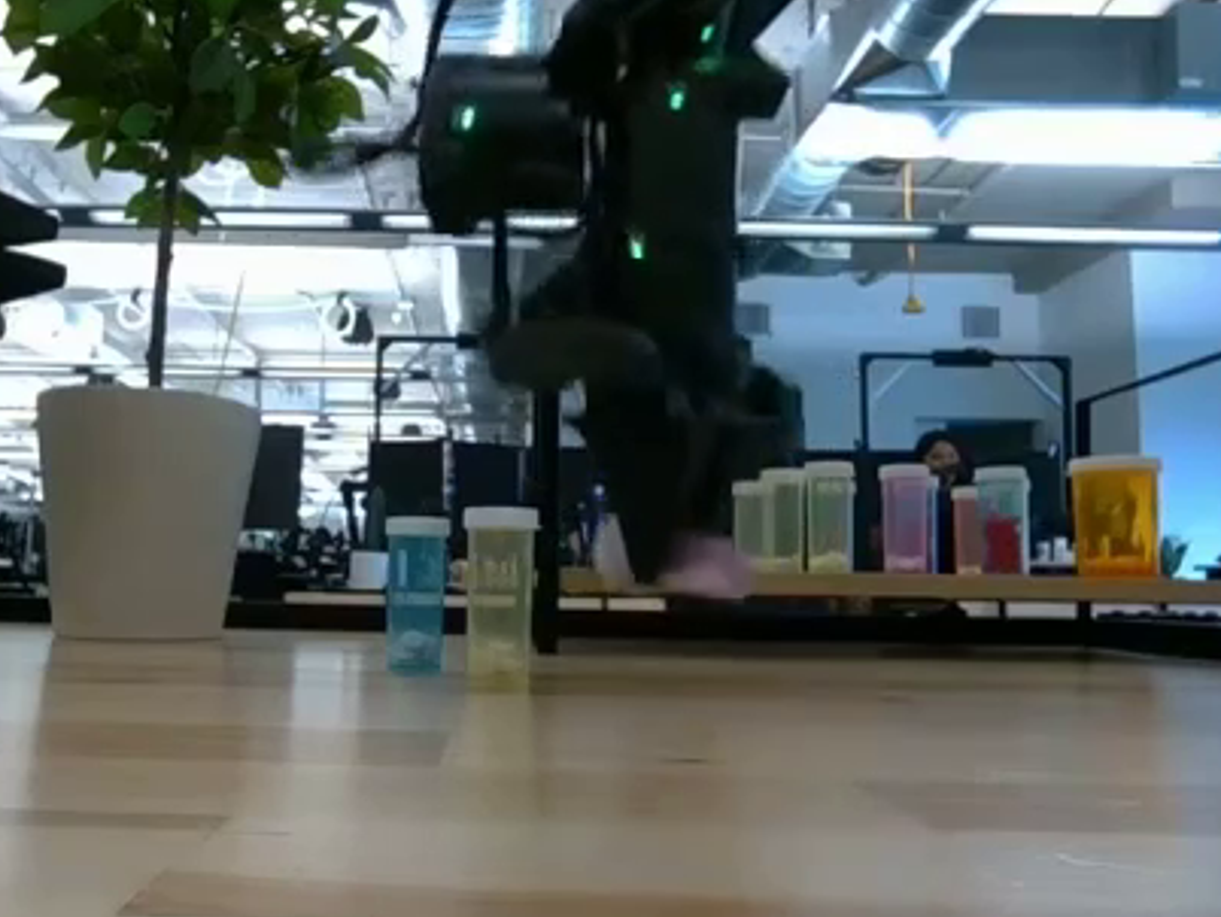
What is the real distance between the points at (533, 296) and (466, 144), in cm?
6.7
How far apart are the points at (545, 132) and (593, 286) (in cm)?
6.7
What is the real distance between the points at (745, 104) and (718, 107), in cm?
2.5
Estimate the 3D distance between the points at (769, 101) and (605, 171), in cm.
7.5
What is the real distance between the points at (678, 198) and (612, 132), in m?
0.042
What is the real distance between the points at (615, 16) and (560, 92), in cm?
3.4
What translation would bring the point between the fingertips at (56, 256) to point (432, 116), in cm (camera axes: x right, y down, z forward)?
17.1, -4.6, -4.4
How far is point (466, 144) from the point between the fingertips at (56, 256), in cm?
19.3
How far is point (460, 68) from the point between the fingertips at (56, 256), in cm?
19.8
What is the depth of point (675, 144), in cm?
39.1
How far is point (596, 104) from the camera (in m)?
0.418
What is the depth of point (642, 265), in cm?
39.3
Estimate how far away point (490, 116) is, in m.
0.398
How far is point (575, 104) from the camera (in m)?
0.408
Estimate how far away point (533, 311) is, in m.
0.417
